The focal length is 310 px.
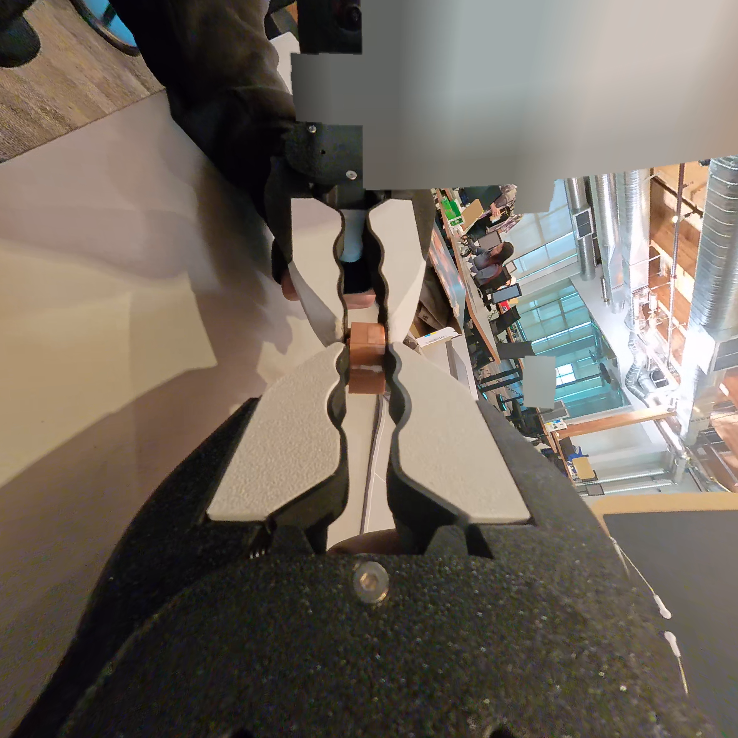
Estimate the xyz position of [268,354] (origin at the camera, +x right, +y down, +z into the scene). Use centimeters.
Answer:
(-7.4, -1.0, 23.0)

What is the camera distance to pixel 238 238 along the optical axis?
9.63 inches

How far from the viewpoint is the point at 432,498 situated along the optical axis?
67 millimetres

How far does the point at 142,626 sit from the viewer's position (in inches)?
1.75

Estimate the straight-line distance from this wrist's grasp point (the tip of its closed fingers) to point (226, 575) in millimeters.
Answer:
106

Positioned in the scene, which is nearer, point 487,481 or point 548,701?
point 548,701

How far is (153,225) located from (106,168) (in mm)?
33

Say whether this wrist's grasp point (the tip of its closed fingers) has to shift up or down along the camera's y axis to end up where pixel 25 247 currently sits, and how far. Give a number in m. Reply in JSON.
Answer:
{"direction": "up", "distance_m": 0.042}

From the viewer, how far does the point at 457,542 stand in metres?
0.06

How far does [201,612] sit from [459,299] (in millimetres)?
610

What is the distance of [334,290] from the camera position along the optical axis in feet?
0.49

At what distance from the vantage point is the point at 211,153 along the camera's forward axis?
0.829 feet

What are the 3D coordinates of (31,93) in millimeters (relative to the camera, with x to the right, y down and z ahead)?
(-1006, -822, 923)

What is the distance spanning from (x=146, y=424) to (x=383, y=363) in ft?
0.38

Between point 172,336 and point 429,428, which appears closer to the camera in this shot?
point 429,428

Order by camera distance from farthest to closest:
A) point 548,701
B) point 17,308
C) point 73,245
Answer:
point 73,245 → point 17,308 → point 548,701

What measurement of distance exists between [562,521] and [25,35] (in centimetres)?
50.8

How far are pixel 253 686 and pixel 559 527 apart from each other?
5.8cm

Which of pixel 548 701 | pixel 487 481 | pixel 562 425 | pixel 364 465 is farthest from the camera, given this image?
pixel 562 425

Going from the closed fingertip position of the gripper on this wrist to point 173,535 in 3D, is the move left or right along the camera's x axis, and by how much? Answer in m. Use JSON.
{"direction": "left", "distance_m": 0.037}

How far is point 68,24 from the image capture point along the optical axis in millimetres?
1112

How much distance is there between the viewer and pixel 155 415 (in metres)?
0.15

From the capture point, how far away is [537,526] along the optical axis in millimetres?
62

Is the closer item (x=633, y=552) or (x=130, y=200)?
(x=130, y=200)

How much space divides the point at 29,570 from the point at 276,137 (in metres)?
0.29

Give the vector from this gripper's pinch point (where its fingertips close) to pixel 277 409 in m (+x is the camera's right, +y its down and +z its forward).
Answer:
(-0.026, 0.021, -0.055)

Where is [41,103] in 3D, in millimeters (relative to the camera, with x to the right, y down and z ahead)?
(-992, -804, 938)
